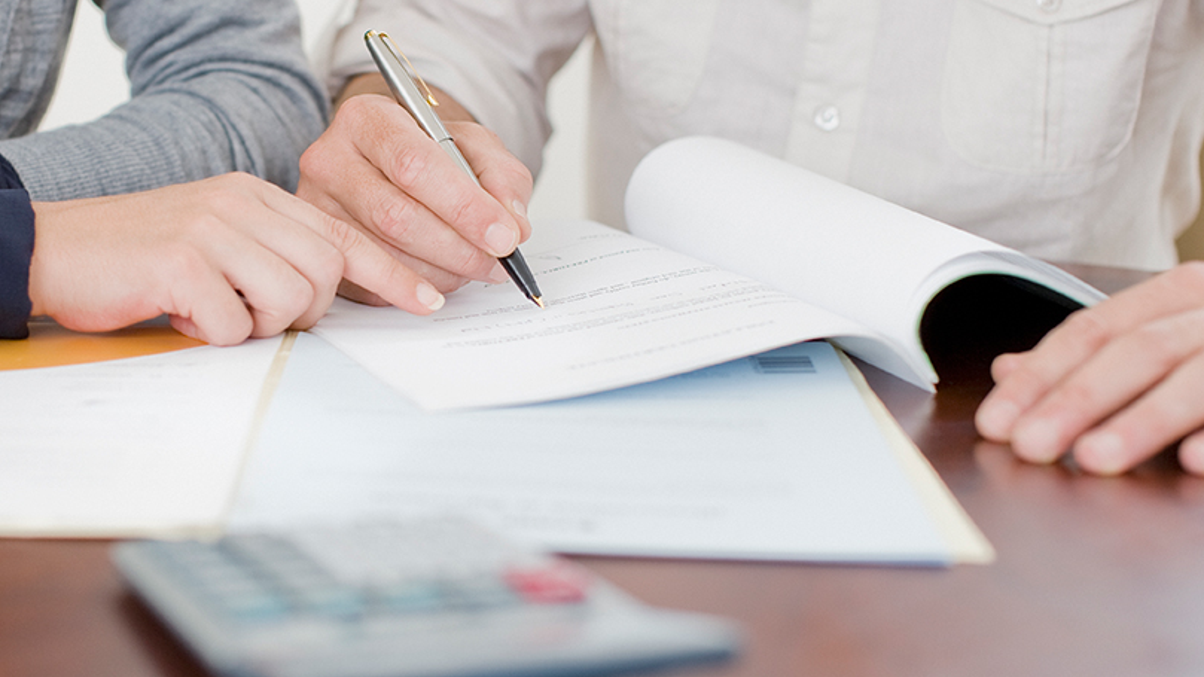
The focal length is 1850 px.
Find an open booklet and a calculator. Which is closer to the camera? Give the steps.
Open booklet: pixel (718, 292), depth ≈ 80.9 cm
Calculator: pixel (401, 618), depth ≈ 47.2 cm
Compare the depths: 47.2 < 80.9
Closer: calculator
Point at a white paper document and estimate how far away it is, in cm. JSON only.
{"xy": [616, 466], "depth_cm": 62.9}
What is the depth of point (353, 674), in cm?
44.4
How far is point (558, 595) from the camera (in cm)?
48.1
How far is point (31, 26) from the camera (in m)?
1.115
